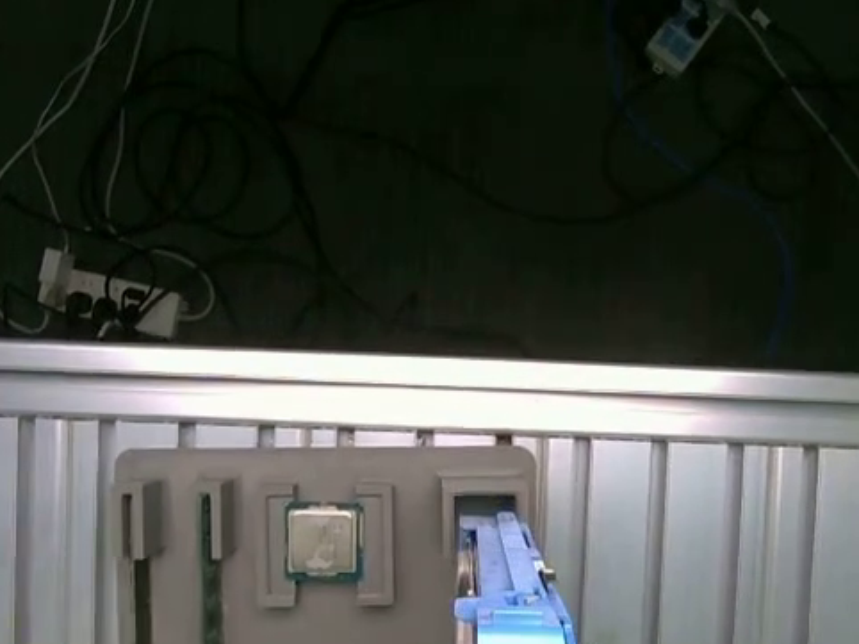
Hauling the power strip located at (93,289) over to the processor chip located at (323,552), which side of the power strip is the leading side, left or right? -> Right
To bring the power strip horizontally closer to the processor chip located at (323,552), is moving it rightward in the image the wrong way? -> No
